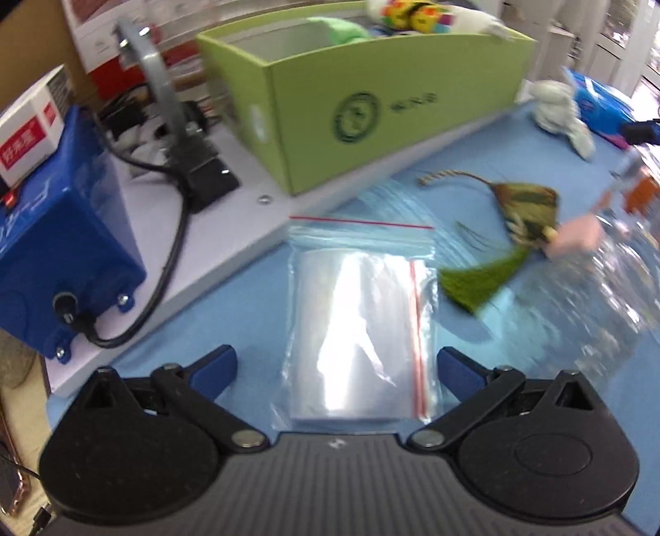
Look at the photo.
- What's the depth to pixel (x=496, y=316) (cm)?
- 15.8 centimeters
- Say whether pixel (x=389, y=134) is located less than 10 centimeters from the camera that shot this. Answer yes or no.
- no
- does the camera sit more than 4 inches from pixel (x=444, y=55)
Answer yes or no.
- yes
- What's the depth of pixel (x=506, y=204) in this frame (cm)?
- 18.3 centimeters
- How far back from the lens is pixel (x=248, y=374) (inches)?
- 5.6 inches
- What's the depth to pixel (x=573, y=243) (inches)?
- 5.2 inches
